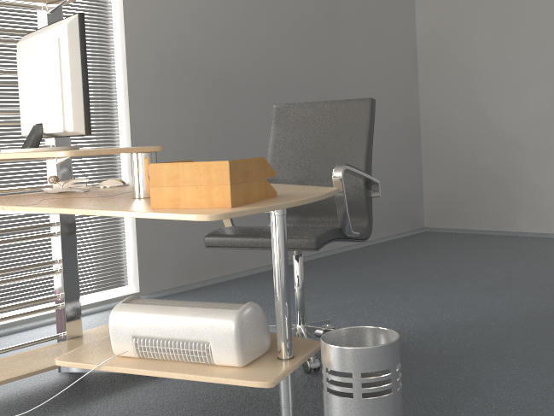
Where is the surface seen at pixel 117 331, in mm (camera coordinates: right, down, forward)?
(-458, 352, 2227)

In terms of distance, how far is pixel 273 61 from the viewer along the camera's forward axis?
5.17 metres

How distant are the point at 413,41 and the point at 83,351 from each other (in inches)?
191

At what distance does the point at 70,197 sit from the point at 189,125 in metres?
2.14

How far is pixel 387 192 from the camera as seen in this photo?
6.22 meters

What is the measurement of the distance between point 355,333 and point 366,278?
258 cm

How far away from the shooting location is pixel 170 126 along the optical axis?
4.52 m

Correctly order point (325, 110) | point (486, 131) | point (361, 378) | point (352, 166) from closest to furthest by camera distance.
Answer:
1. point (361, 378)
2. point (352, 166)
3. point (325, 110)
4. point (486, 131)

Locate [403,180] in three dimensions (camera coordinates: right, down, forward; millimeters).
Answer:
(1076, -232, 6398)

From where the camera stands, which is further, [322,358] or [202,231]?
[202,231]

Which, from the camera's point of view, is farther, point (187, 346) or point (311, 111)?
point (311, 111)

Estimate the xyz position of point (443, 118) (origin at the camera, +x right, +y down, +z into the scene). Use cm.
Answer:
(143, -77, 642)

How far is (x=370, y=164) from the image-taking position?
318 centimetres

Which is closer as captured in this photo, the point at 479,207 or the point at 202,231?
the point at 202,231

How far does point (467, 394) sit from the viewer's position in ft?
8.44

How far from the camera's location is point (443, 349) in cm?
310

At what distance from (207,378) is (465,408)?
2.99 ft

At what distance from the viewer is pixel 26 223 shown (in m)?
3.94

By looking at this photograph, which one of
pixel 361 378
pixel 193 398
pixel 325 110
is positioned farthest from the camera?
pixel 325 110

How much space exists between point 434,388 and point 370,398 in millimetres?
819

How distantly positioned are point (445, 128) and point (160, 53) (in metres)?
2.91

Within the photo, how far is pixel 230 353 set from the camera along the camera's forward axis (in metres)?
2.07

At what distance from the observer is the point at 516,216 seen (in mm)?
6066
